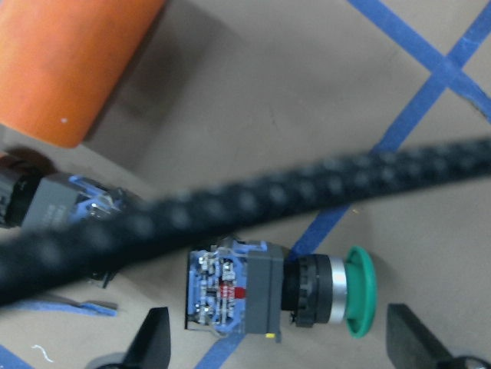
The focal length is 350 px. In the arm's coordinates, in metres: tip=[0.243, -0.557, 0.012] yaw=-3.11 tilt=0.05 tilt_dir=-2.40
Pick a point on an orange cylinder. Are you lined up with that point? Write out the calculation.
Orange cylinder: at (67, 50)
Spot straight below the gripper: (275, 313)
Error right in the image ~ -0.075 m
Error up in the image ~ 0.108 m
Image right, in the arm's axes = (cos(yaw), sin(yaw)) = (cos(-3.11), sin(-3.11)) = (-1.000, -0.032)
Image up, in the arm's axes = (-sin(yaw), cos(yaw)) = (0.032, -1.000)
Move = error right * image right + error up * image up = -0.075 * (-1.000, -0.032) + 0.108 * (0.032, -1.000) = (0.078, -0.106) m
New position = tip + move = (0.243, -0.557) + (0.078, -0.106) = (0.321, -0.663) m
Length of the move = sqrt(0.078**2 + (-0.106)**2) = 0.132 m
Lined up (within 0.02 m)? 0.132 >= 0.02, so no
